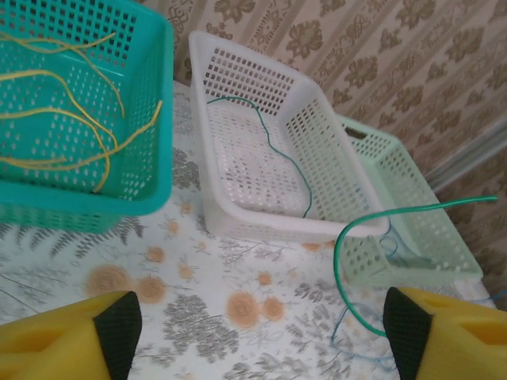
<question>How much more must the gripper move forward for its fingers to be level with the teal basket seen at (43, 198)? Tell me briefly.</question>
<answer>Approx. 12 cm.</answer>
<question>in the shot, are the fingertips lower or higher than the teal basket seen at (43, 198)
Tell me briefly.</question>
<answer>In the shot, the fingertips appear lower than the teal basket seen at (43, 198).</answer>
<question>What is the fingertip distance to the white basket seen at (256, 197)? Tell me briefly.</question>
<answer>38 cm away.</answer>
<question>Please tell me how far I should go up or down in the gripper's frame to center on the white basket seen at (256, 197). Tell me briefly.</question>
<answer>Move the gripper 14 cm down.</answer>
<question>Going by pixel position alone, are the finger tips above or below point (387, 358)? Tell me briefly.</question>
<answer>The finger tips appear above point (387, 358) in the shot.</answer>
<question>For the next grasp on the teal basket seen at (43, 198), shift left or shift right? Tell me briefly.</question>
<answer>left</answer>
